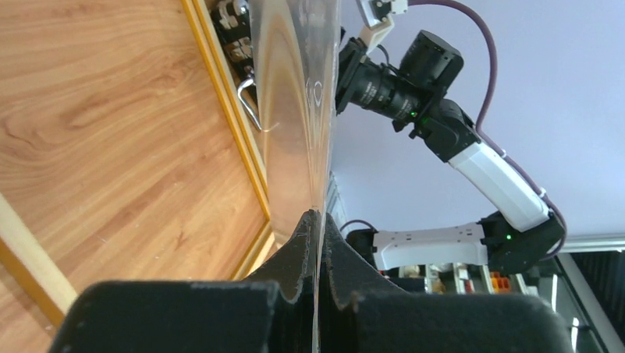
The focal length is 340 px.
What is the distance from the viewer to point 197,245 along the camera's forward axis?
402 mm

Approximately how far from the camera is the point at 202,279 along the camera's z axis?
16.26 inches

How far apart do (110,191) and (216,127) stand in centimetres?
18.8

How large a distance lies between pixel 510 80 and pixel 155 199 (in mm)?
742

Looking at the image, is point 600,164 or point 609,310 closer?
point 600,164

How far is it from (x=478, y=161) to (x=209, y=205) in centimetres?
37.2

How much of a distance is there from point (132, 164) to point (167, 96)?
98mm

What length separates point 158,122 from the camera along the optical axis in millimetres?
367

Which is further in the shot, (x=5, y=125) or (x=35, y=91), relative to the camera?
(x=35, y=91)

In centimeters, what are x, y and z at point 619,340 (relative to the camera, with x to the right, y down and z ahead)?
(268.6, 143.6, 286.1)

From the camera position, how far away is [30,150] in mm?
247

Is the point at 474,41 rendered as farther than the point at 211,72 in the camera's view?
Yes

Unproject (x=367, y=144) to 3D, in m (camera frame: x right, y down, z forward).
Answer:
(0.146, -0.084, 0.889)

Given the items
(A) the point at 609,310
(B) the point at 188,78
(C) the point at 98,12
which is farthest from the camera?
(A) the point at 609,310

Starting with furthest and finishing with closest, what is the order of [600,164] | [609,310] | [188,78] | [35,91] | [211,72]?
[609,310]
[600,164]
[211,72]
[188,78]
[35,91]

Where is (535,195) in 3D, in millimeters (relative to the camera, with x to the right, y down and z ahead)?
(336, 28, 496)

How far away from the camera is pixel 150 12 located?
1.232 feet

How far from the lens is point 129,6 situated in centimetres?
35.0

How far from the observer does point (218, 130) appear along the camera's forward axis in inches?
18.56

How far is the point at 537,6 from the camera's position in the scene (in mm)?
644

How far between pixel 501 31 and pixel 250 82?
537mm

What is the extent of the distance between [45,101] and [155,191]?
124 mm

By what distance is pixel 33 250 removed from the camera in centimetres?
23.7
